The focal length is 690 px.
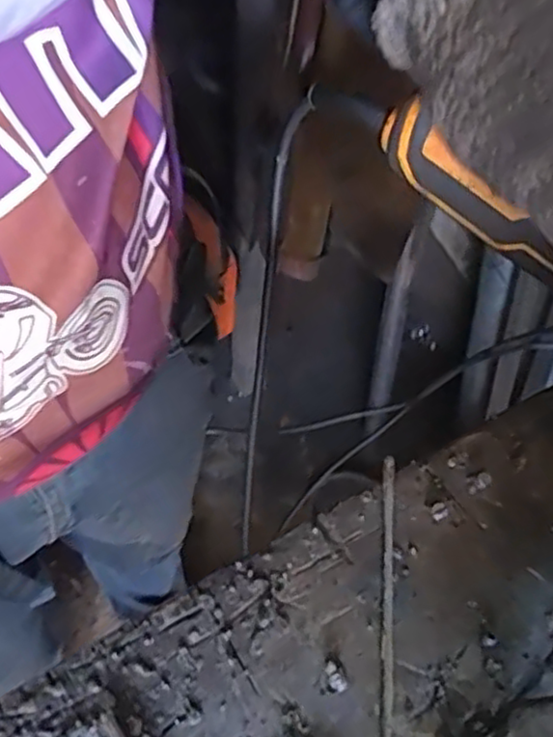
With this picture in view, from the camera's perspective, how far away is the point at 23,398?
0.255 m

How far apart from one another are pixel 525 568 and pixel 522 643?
0.028 meters

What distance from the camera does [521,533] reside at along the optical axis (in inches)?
10.04

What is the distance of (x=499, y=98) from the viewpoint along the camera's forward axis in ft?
0.635

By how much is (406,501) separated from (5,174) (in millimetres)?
178

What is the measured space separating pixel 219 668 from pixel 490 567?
0.104 m

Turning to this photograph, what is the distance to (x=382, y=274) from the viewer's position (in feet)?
3.349

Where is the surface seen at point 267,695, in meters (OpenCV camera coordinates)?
(-0.003, 0.105, 0.210)

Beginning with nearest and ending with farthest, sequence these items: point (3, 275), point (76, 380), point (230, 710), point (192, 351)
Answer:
point (230, 710), point (3, 275), point (76, 380), point (192, 351)

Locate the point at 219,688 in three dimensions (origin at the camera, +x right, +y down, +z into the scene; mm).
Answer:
(-18, 102, 209)

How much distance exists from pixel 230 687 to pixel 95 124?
19.1cm

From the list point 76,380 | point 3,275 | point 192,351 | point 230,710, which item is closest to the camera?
point 230,710

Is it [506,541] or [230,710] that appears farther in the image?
[506,541]

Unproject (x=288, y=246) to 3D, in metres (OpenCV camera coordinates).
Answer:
(0.014, -0.152, 0.896)

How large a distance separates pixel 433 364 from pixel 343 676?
1340 millimetres

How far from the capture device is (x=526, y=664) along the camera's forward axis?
0.226 meters

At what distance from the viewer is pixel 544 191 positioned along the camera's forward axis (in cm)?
19.3

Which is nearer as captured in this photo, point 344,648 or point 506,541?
point 344,648

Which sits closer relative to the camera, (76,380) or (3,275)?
(3,275)

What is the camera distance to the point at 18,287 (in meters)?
0.235

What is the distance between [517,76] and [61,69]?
0.140m

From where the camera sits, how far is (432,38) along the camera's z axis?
21.3 cm

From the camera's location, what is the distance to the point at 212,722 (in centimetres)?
20.3
